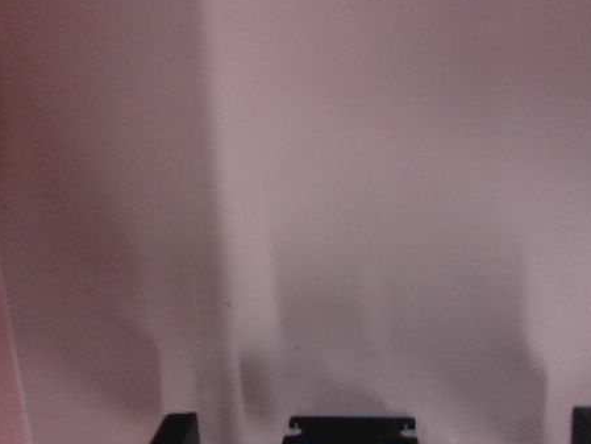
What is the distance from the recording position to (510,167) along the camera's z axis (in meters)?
0.138

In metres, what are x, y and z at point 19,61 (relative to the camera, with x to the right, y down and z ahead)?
(-0.064, -0.037, 0.145)

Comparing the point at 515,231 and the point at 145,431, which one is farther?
the point at 145,431

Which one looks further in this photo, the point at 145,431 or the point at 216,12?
the point at 145,431

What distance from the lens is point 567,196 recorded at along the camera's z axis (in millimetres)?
138

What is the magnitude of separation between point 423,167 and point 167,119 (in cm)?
6.1

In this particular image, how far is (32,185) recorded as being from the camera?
15.2cm

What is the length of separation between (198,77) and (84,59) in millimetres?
27

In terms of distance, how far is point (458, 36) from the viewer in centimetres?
13.3

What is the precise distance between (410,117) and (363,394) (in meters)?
0.070

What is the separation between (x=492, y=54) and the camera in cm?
13.3

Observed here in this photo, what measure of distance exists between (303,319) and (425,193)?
0.143 feet

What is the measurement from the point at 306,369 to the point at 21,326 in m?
0.073

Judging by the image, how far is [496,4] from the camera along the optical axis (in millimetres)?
130

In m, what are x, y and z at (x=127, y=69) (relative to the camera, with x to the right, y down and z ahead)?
(-0.039, -0.035, 0.143)

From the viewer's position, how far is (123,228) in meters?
0.152

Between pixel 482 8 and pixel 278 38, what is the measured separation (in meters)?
0.046

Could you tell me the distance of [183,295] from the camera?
0.507ft

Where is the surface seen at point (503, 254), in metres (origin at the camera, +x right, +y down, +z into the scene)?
(0.049, 0.008, 0.143)

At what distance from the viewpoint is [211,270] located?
152 millimetres
